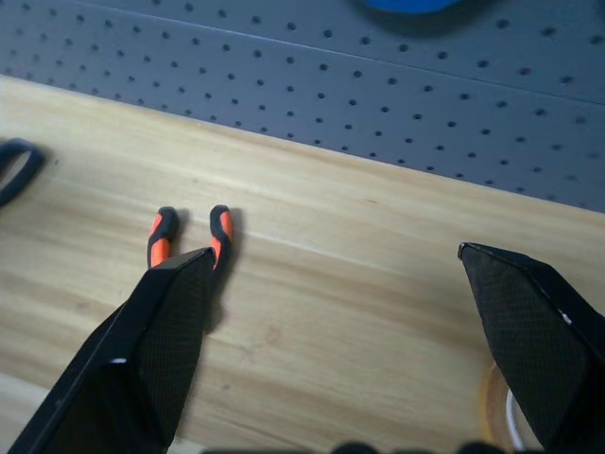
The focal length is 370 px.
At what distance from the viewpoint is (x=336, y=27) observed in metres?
0.241

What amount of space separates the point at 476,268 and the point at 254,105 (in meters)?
0.257

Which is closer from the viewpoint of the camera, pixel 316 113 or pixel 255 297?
pixel 255 297

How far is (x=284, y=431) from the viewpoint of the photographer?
0.661 ft

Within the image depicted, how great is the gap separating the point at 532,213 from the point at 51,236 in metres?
0.371

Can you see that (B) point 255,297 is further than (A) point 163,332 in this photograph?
Yes

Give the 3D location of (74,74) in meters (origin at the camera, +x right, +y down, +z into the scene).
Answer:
(-0.209, -0.143, 0.339)

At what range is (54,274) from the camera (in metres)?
0.254

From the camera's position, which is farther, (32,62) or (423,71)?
(32,62)

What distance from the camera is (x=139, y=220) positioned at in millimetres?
279

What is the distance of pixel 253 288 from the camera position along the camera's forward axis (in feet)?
0.814

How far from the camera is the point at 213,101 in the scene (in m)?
0.320

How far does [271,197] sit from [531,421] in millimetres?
242

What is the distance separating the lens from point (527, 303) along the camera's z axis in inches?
2.95

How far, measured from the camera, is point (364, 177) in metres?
0.310

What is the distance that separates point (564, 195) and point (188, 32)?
32.4 cm

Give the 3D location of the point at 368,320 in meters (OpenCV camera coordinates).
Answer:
(0.044, 0.059, 0.238)
